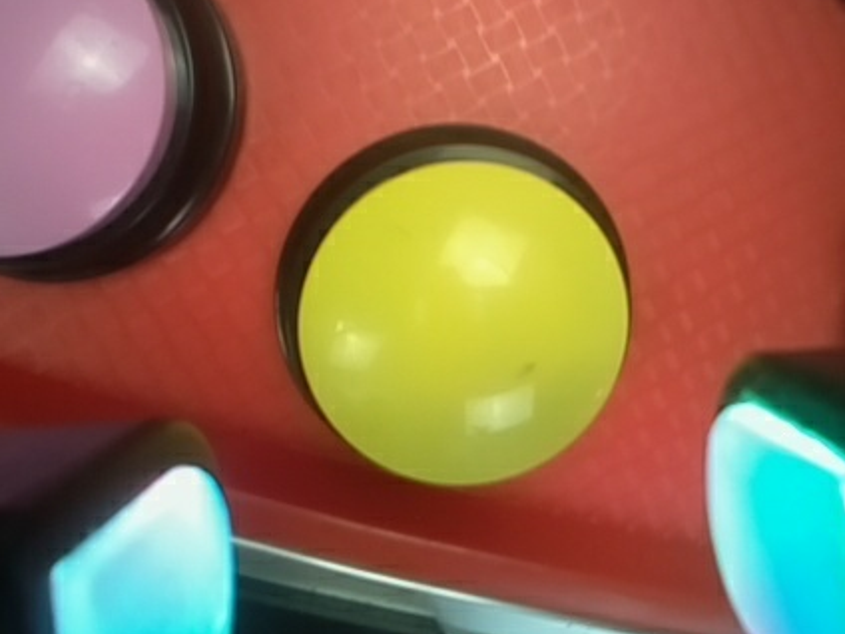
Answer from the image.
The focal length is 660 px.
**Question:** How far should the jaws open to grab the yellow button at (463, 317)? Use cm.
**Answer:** 6.9

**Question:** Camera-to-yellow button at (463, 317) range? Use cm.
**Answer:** 13.5

